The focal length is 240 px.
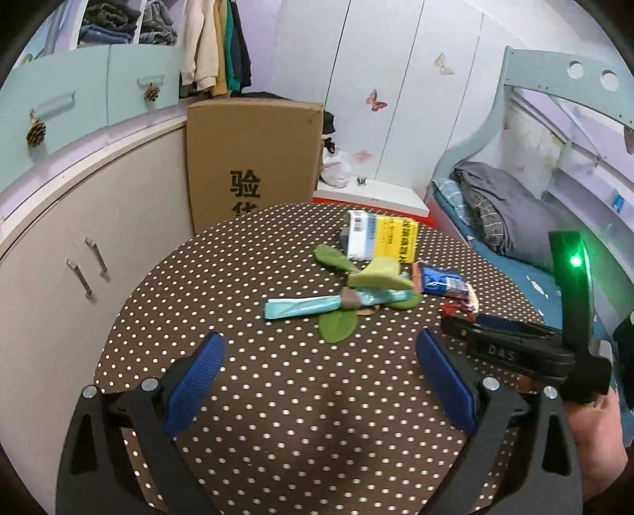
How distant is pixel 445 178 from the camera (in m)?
1.353

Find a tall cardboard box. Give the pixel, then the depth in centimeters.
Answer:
(254, 159), 69.3 centimeters

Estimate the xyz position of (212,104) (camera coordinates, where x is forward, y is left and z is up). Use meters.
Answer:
(0.561, 0.319, 0.478)

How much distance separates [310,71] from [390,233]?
1.244 m

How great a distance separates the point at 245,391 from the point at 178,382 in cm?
10.5

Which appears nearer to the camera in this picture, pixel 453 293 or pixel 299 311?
pixel 299 311

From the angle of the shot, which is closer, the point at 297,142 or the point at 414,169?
the point at 297,142

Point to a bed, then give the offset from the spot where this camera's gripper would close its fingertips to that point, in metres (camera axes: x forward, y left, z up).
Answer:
(495, 214), offset (0.791, -0.841, 0.274)

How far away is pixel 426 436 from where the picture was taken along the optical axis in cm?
14.3

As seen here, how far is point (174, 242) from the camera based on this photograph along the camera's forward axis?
0.740m

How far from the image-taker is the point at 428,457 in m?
0.129

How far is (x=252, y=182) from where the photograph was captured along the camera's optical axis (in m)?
0.746

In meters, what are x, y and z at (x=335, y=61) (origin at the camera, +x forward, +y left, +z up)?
(0.972, -0.089, 1.098)

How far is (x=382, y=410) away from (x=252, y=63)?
1438 mm

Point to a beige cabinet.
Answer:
[60, 238]

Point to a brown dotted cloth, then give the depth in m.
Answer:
[277,416], 0.148 m

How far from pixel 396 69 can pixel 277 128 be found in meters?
0.950

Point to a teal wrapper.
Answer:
(301,305)

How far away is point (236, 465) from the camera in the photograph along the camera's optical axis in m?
0.113

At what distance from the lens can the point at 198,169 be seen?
2.312ft

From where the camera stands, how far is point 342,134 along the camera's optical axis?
126.7 cm

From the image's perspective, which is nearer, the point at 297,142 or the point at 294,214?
the point at 294,214
